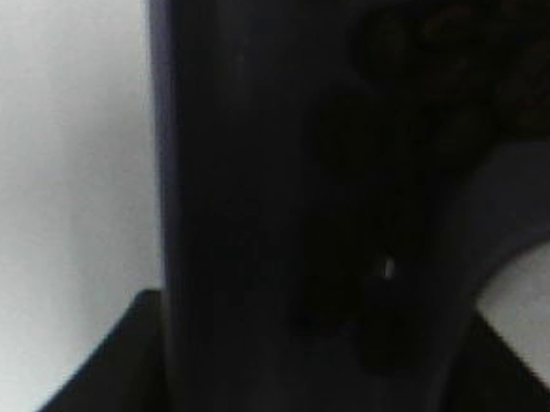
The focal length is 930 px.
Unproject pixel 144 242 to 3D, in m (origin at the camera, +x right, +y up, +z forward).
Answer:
(-0.017, -0.005, 0.120)

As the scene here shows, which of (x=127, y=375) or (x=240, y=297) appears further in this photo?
(x=240, y=297)

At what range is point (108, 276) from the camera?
122 mm

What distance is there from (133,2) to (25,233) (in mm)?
34

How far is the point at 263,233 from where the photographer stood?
12.0cm

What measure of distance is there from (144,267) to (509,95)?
0.167 ft

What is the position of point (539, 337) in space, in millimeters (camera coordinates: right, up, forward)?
(35, -17, 124)

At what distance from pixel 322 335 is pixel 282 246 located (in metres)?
0.01

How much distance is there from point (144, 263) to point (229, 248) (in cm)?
1.1

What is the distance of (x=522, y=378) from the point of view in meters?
0.10

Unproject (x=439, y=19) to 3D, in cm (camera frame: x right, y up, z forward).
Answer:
(1.9, 2.2, 10.8)

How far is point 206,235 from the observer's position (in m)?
0.12

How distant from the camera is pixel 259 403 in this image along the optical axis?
12.9 cm

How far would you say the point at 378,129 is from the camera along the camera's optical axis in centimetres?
11.4

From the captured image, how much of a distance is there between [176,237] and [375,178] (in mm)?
27

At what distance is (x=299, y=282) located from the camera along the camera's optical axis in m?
0.12

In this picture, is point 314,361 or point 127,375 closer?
point 127,375

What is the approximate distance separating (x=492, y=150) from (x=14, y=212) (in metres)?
0.06

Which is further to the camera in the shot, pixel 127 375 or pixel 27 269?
pixel 27 269

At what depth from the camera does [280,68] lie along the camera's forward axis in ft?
0.37

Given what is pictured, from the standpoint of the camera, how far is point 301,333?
0.12 metres
